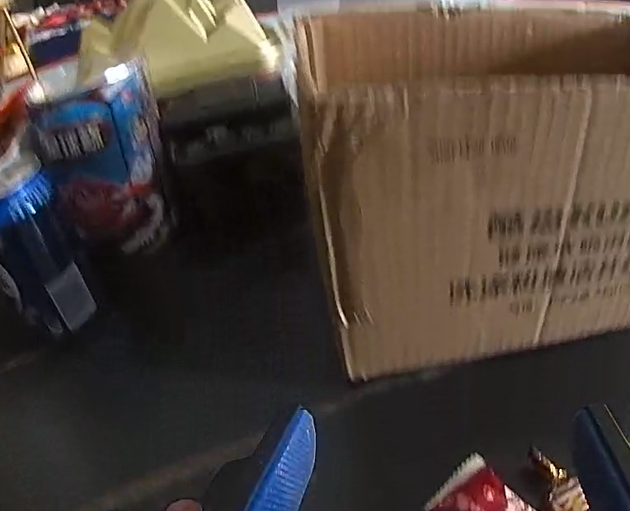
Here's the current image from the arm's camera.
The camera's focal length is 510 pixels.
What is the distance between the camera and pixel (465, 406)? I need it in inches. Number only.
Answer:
9.2
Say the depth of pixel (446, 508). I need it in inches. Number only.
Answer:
7.3
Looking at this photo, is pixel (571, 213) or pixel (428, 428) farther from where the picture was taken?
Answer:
pixel (428, 428)
